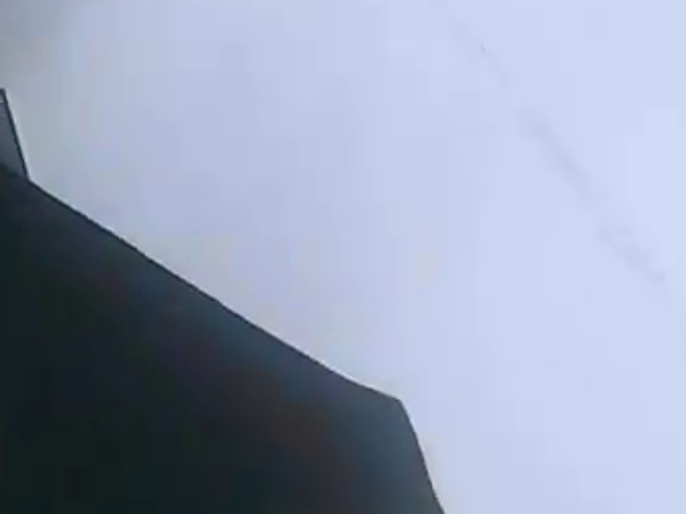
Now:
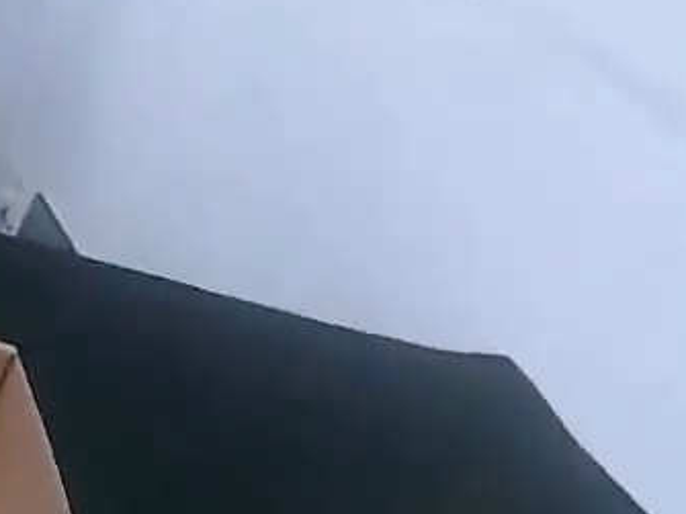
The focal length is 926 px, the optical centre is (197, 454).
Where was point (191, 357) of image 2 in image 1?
[117, 323]
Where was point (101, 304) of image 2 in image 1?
[45, 245]
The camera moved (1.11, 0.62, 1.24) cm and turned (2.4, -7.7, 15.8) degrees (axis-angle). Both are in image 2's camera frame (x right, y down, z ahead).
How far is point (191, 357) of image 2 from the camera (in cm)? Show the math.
In image 1: (117, 323)
Lens distortion: small
Without the rotation = (117, 323) rotated by (-2.4, 7.7, -15.8) degrees = (213, 372)
Shift in x = 213 - 191 = 22 px
Pixels from centre = 213 - 197 = 16 px
Depth = (focal length * move right - pixels from centre * move ahead) / shift = (926 * 1.11 - 16 * 1.24) / 22 = (1027.86 - 19.84) / 22 = 1008.02 / 22 = 45.8 cm
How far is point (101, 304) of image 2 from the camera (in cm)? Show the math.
In image 1: (45, 245)
Lens distortion: small
Without the rotation = (45, 245) rotated by (-2.4, 7.7, -15.8) degrees = (125, 319)
Shift in x = 125 - 101 = 24 px
Pixels from centre = 125 - 197 = -72 px
Depth = (focal length * move right - pixels from centre * move ahead) / shift = (926 * 1.11 - (-72) * 1.24) / 24 = (1027.86 - (-89.28)) / 24 = 1117.14 / 24 = 46.5 cm
